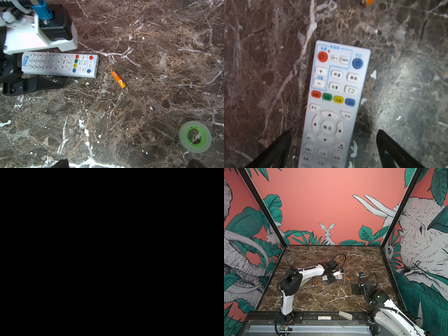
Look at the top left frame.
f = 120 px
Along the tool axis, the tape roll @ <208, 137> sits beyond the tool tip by 0.09 meters.
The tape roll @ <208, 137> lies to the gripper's right.
